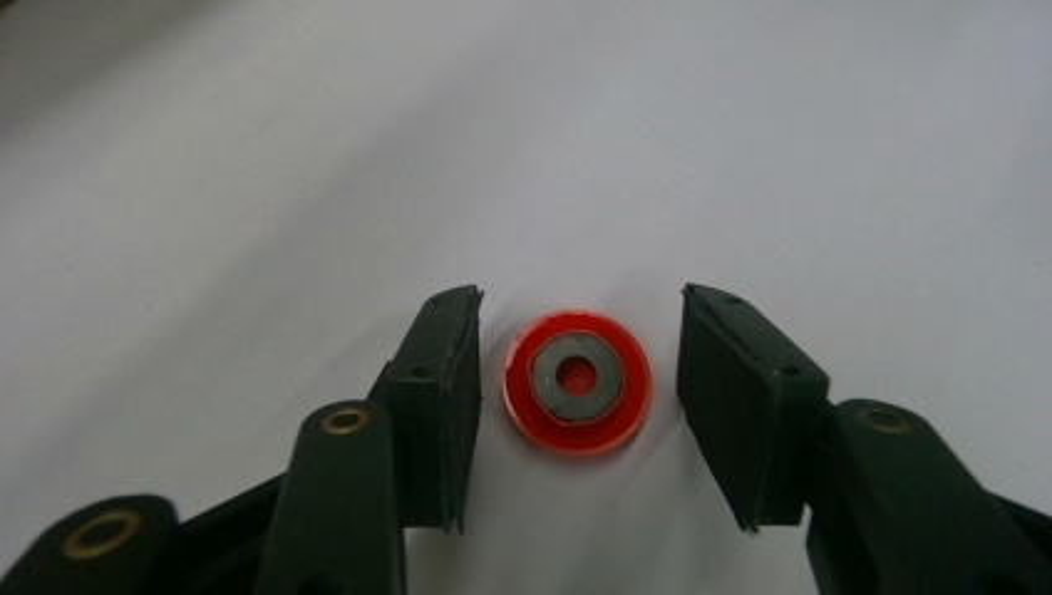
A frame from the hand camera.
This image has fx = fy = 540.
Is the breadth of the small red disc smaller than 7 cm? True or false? True.
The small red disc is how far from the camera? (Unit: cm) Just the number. 10.2
